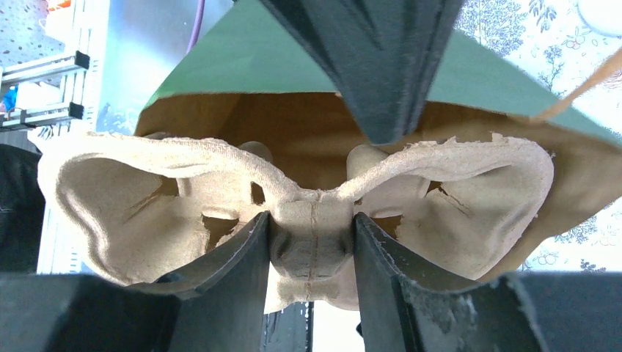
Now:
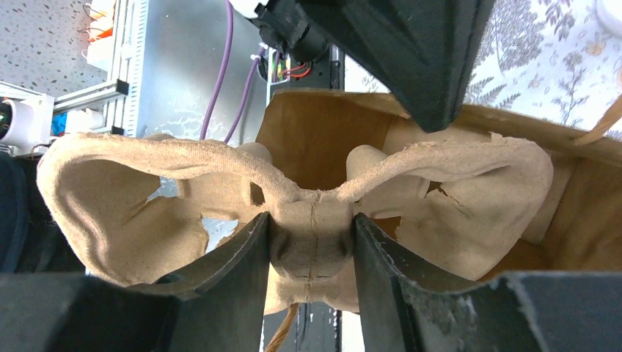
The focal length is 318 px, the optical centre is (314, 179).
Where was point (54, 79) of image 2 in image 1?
[7, 50]
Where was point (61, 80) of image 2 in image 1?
[15, 51]
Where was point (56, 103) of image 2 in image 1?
[4, 74]
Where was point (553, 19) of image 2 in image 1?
[536, 11]
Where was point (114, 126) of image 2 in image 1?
[72, 102]
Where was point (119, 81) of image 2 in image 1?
[78, 53]
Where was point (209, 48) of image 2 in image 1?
[180, 22]
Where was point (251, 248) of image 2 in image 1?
on the gripper
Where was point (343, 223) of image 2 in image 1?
moved
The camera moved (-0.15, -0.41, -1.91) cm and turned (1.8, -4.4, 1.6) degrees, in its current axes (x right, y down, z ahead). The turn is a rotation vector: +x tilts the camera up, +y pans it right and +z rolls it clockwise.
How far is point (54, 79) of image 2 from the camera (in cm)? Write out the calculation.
Same point in image 1: (7, 50)
Lens distortion: small
Corrected for the turn = (7, 50) rotated by (-1.8, 4.4, -1.6) degrees = (51, 77)
Disparity in x = 51 - 54 = -3 px, too small to triangulate
Depth by eye ≈ 168.9 cm
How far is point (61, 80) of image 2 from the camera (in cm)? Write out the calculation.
Same point in image 1: (15, 51)
Lens distortion: small
Corrected for the turn = (15, 51) rotated by (-1.8, 4.4, -1.6) degrees = (58, 78)
Disparity in x = 58 - 61 = -3 px, too small to triangulate
Depth by eye ≈ 171.2 cm
